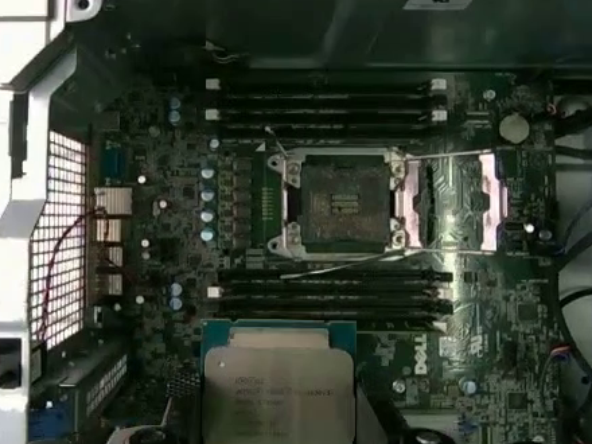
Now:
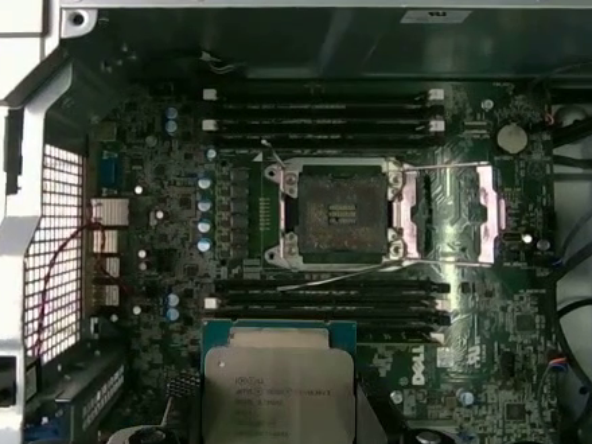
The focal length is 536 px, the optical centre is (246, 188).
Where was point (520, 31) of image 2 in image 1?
[523, 17]
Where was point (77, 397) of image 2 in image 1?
[81, 383]
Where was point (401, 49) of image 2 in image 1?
[404, 37]
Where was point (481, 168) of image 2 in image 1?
[483, 157]
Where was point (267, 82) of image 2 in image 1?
[269, 72]
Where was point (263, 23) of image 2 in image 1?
[267, 9]
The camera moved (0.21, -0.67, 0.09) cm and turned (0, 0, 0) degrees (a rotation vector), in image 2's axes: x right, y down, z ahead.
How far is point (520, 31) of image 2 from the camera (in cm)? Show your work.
Same point in image 1: (523, 17)
Lens distortion: small
With the camera's turn undone = (523, 17) rotated by (0, 0, 0) degrees = (523, 17)
Parallax in y = 17 - 31 = -14 px
Pixels from centre = 17 - 188 = -171 px
Depth = (focal length * move down - pixels from centre * move ahead) / parallax = (536 * (-0.67) - (-171) * 0.09) / (-14) = (-359.12 - (-15.39)) / (-14) = -343.73 / (-14) = 24.6 cm
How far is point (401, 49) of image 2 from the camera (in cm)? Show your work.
Same point in image 1: (404, 37)
Lens distortion: small
With the camera's turn undone = (404, 37) rotated by (0, 0, 0) degrees = (404, 37)
Parallax in y = 37 - 49 = -12 px
Pixels from centre = 37 - 188 = -151 px
Depth = (focal length * move down - pixels from centre * move ahead) / parallax = (536 * (-0.67) - (-151) * 0.09) / (-12) = (-359.12 - (-13.59)) / (-12) = -345.53 / (-12) = 28.8 cm
